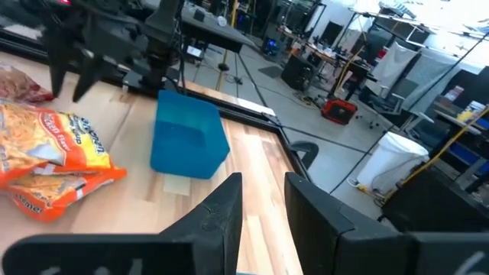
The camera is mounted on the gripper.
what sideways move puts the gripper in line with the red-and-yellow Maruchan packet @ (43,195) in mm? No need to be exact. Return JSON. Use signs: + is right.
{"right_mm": -227}
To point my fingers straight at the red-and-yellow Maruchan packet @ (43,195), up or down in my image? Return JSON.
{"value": "down"}
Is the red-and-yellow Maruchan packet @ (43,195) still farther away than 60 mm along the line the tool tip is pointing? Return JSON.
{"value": true}
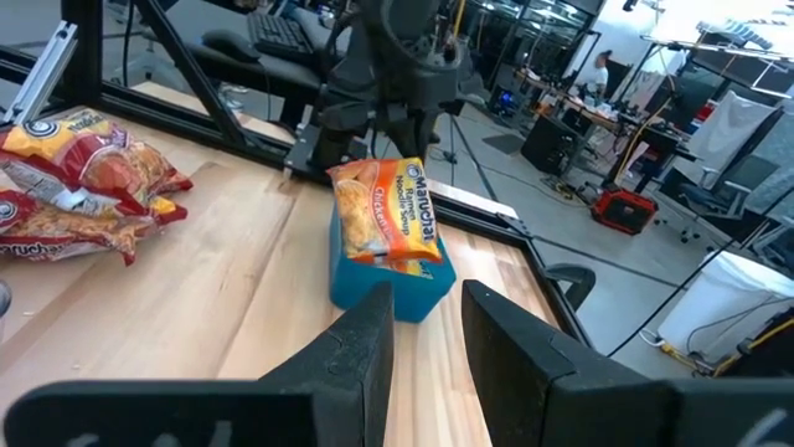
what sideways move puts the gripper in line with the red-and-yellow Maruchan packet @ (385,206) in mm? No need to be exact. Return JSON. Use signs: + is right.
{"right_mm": -21}
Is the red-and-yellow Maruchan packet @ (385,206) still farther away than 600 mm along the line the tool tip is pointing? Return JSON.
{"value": false}
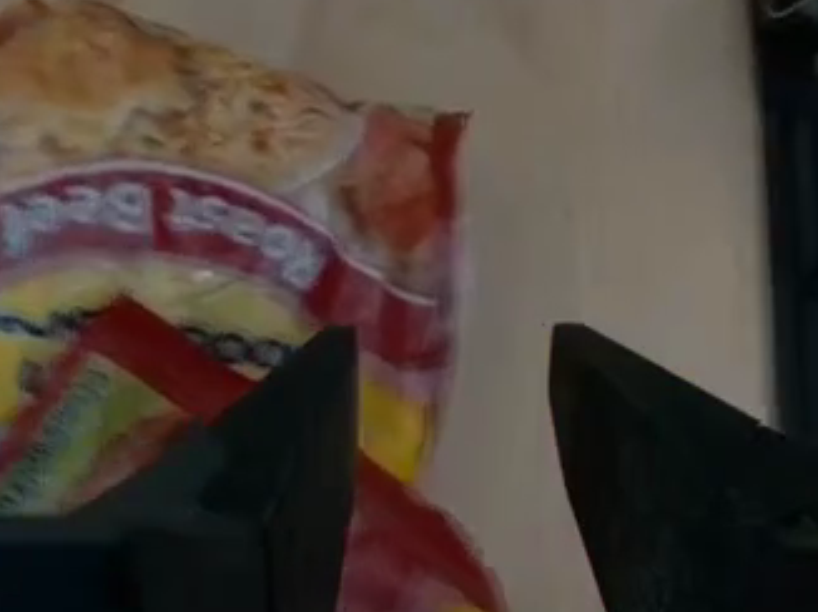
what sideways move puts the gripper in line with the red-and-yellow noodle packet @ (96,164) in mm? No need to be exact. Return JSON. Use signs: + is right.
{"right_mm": -63}
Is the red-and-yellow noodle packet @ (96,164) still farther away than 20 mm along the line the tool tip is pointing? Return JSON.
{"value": true}
